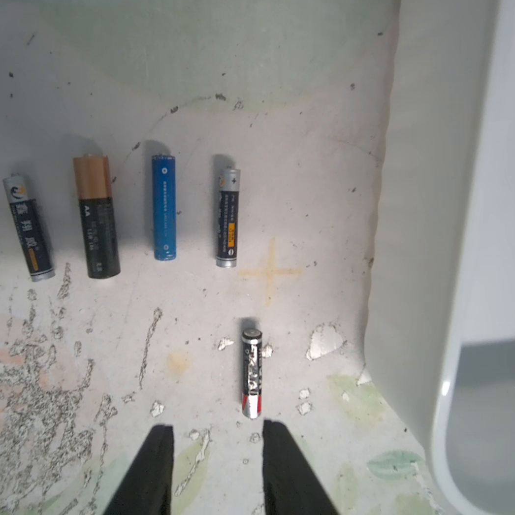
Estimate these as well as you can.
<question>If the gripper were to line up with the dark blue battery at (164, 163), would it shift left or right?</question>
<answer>left</answer>
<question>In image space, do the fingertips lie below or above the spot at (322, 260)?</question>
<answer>below</answer>
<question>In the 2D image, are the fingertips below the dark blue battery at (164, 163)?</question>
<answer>yes</answer>
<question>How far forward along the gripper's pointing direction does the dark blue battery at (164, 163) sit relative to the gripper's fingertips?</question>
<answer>7.5 centimeters</answer>
